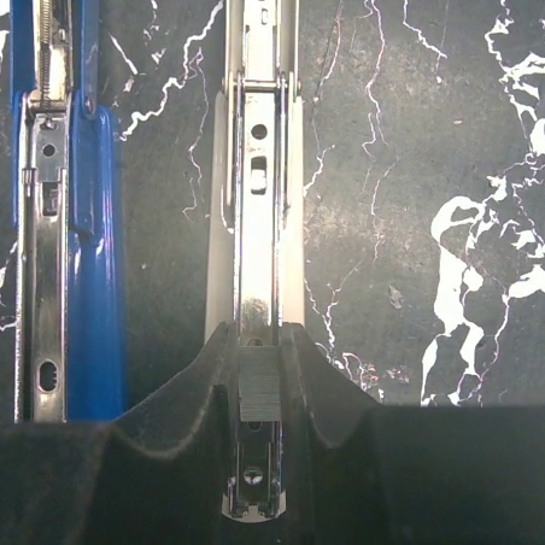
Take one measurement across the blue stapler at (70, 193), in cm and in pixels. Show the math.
Actual size ~ 3.4 cm
Edge pixels: (13, 194), (116, 193)
Size in the image = sqrt((116 - 13)**2 + (194 - 193)**2) = 103 px
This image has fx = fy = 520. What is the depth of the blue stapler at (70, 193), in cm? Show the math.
Distance = focal length * actual size / size in the image = 520 * 3.4 / 103 = 17.2 cm
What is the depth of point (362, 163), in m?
0.195
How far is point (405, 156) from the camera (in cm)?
19.6
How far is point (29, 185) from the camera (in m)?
0.164
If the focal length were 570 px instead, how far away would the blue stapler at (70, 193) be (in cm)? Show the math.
Distance = focal length * actual size / size in the image = 570 * 3.4 / 103 = 18.8 cm
